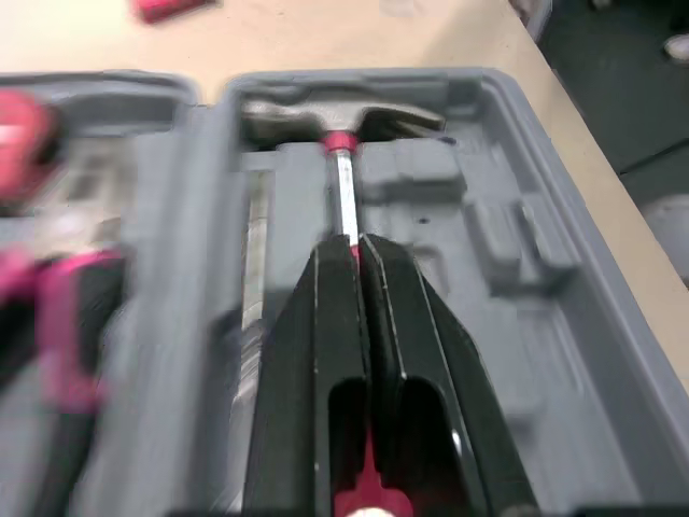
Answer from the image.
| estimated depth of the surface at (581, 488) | 0.099 m |
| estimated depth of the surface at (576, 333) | 0.120 m |
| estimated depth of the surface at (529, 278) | 0.124 m |
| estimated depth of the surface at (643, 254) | 0.155 m |
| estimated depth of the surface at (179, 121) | 0.156 m |
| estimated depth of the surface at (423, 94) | 0.159 m |
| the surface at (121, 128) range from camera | 0.159 m |
